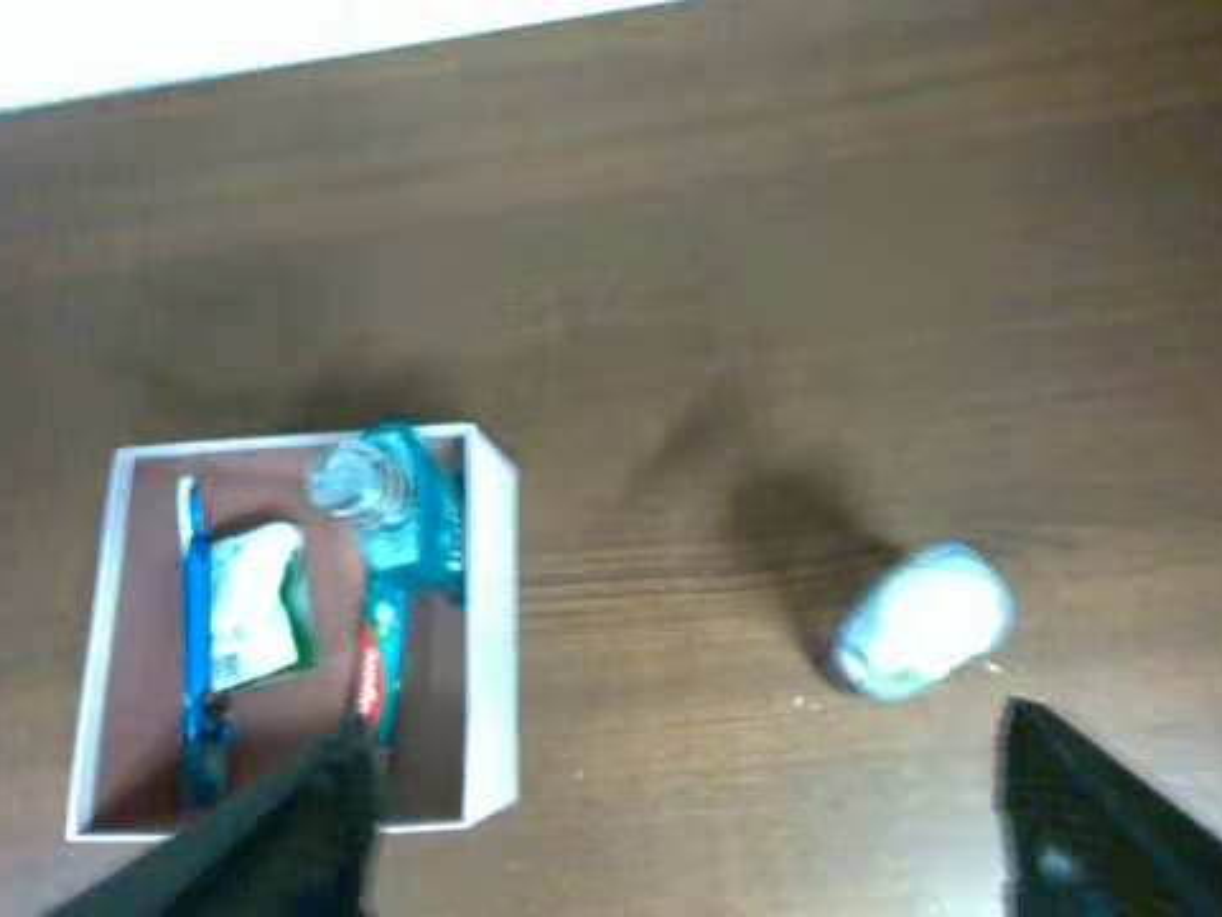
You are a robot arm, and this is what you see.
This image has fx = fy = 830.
Operator: Down or up: in the picture, where is the teal-capped bottle @ (378,482) compared with the small bottle @ (927,620)?
(1) up
(2) down
Robot: 1
Operator: Would a person carrying the teal-capped bottle @ (378,482) over to the small bottle @ (927,620) have to move it toward the right or the left side of the photo?
(1) left
(2) right
Robot: 2
Operator: Considering only width, is the small bottle @ (927,620) too wide to pass between fingers opened to 10 cm?
(1) Yes
(2) No
Robot: 2
